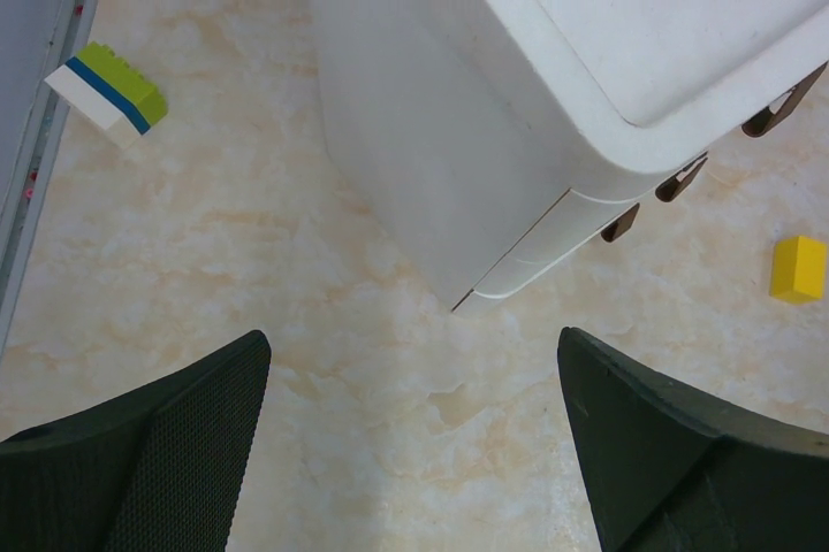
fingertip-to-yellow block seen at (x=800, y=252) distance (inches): 16.2
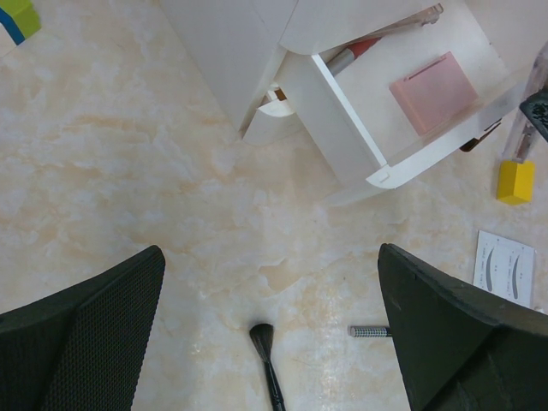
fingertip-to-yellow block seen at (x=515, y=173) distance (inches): 16.1
